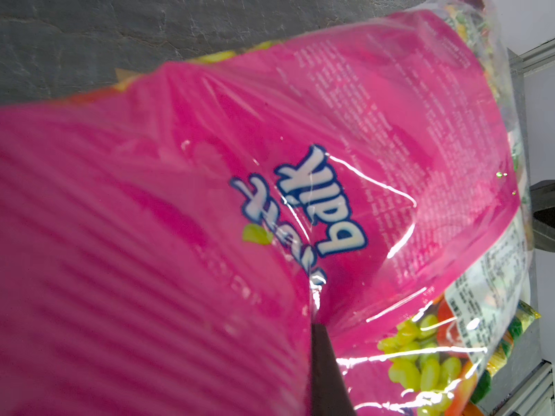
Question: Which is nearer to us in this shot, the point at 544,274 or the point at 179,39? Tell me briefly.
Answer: The point at 179,39, by the look of it.

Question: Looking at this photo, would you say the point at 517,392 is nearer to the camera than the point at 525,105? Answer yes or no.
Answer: yes

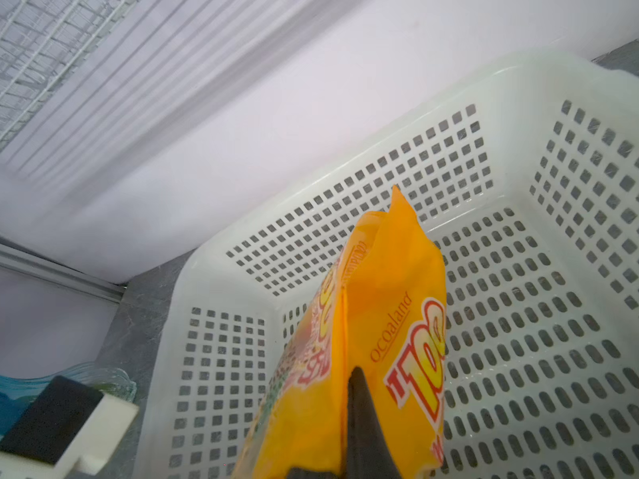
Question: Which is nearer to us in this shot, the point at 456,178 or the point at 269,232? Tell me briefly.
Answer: The point at 456,178, by the look of it.

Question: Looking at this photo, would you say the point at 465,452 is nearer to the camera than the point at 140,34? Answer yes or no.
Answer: yes

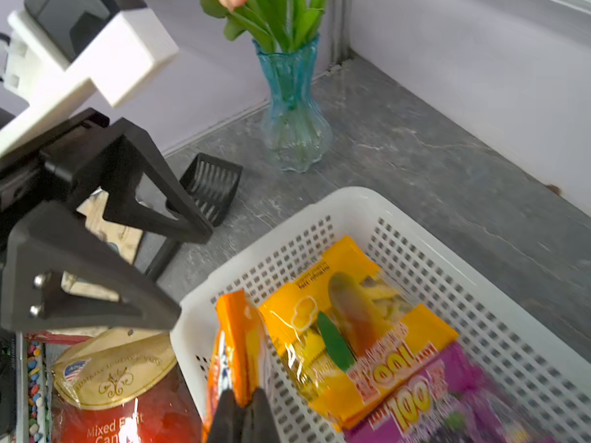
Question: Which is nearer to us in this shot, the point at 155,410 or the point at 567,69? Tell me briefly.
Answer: The point at 155,410, by the look of it.

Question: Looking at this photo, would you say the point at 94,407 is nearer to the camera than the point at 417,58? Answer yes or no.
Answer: yes

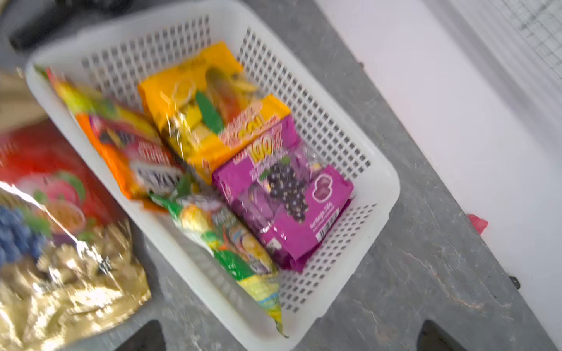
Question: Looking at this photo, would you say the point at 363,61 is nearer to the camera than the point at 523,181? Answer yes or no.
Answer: no

